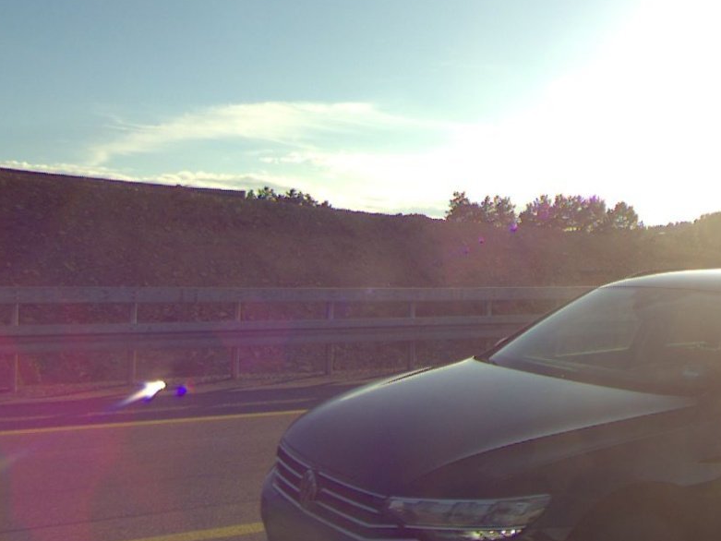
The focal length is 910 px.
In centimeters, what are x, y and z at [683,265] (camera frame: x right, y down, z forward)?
(924, -15, 2548)

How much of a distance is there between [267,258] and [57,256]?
442cm

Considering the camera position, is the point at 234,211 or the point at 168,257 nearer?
the point at 168,257

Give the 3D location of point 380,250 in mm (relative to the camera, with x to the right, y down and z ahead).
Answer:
(511, -453, 21517)

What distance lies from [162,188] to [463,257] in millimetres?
7326

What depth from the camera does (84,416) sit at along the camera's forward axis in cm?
860

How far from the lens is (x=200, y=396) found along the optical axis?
389 inches

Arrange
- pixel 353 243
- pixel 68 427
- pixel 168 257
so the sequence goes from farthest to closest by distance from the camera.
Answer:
pixel 353 243 > pixel 168 257 > pixel 68 427

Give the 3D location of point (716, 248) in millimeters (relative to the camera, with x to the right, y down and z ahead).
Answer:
(11568, -688, 28868)

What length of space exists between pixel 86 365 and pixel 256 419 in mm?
7782

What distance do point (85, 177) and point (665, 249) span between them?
16412 millimetres

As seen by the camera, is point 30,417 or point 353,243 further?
point 353,243

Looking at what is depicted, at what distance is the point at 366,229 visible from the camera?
72.5 ft

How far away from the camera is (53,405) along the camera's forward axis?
9.32 metres

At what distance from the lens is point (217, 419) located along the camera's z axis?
8340 mm

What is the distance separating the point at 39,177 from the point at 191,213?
321 centimetres

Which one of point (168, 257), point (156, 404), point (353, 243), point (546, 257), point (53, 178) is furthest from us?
point (546, 257)

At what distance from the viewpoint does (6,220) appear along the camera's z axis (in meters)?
18.0

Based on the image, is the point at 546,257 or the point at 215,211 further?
the point at 546,257

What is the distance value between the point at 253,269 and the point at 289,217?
234 centimetres

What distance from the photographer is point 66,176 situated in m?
20.1

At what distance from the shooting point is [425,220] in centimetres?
2325

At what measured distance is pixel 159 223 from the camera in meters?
19.5
